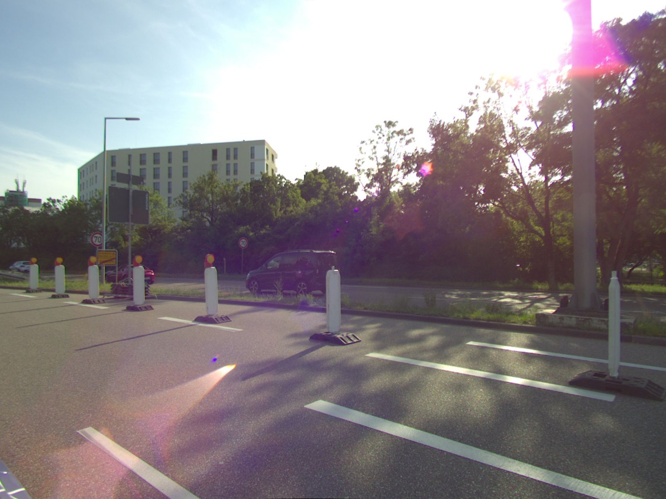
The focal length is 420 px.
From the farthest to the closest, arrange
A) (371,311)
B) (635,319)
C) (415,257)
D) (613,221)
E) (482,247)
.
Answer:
(415,257) → (482,247) → (613,221) → (371,311) → (635,319)

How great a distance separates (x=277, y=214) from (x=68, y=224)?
28352mm

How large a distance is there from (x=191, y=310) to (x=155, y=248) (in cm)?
3331

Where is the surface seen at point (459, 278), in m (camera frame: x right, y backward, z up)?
(7.63, -25.54, -1.70)

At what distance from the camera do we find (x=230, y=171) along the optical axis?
77632 millimetres

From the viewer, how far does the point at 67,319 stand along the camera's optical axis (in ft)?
31.8

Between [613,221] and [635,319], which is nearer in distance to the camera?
[635,319]

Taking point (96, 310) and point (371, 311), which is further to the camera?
point (96, 310)

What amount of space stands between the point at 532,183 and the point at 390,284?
11.8m

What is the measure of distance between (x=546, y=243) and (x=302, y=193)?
2868 centimetres

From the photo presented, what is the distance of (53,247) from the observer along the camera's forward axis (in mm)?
56557

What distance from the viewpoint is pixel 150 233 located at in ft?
142

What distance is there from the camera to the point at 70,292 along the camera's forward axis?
55.9ft

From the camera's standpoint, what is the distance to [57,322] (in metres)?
9.34

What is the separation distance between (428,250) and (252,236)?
535 inches

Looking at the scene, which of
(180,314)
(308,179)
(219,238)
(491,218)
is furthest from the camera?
(308,179)

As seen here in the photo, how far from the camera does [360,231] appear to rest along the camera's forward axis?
29216mm

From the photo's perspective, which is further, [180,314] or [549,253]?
[549,253]

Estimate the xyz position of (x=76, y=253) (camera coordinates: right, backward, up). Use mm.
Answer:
(-33960, -53433, -578)

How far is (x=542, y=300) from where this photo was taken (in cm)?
1532

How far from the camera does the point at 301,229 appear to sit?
31.4 metres

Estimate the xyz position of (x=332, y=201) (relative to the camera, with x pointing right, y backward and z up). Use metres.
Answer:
(-0.06, -33.56, 3.79)

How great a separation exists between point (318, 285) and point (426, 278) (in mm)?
11789
